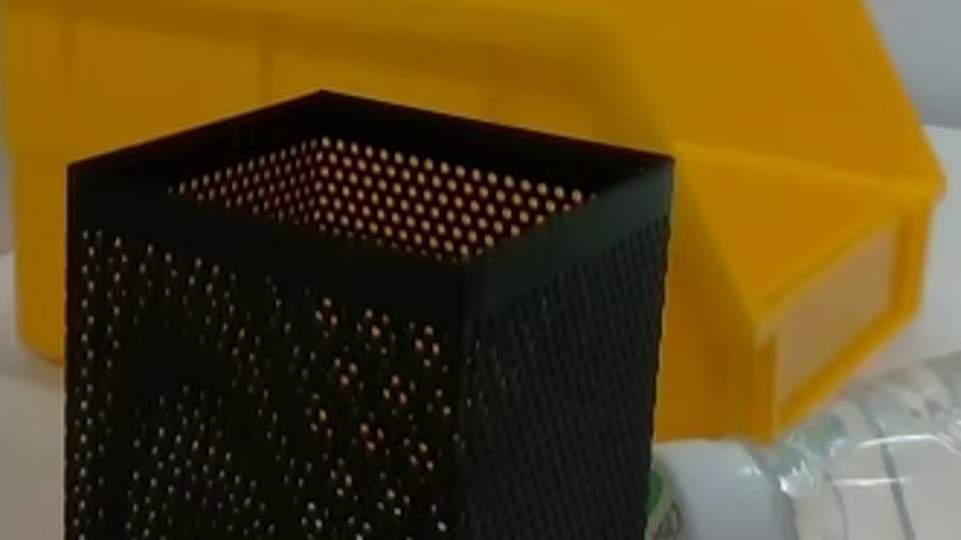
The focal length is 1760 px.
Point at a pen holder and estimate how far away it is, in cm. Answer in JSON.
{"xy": [364, 460], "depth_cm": 24.4}
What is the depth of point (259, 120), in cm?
30.6
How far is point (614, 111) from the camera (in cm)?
35.2
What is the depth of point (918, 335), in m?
0.508
